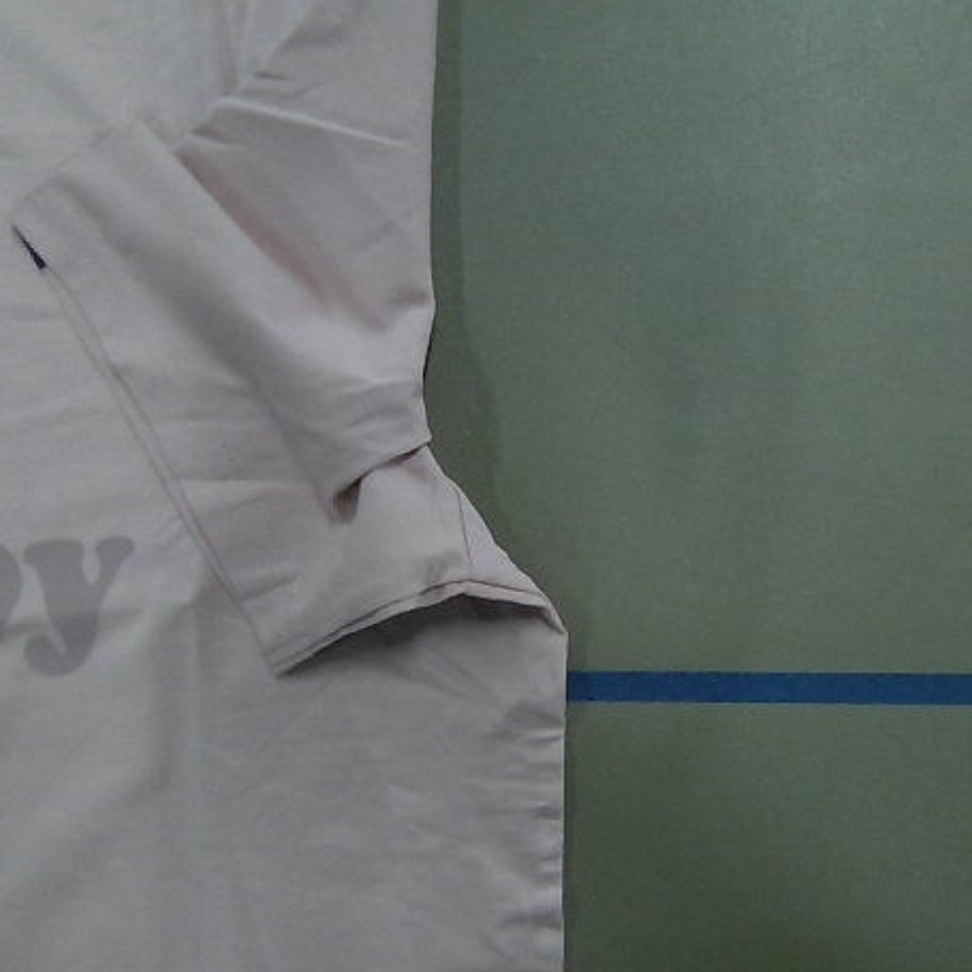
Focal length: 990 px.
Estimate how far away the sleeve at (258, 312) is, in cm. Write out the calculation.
True size: about 18.1 cm
Endpoints: (221, 97), (318, 648)
Size in the image = sqrt((318 - 221)^2 + (648 - 97)^2) = 559 px
Depth = focal length * true size / size in the image = 990 * 18.1 / 559 = 32.1 cm
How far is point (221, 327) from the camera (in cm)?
31.7
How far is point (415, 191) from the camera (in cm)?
31.8
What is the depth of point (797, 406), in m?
0.315
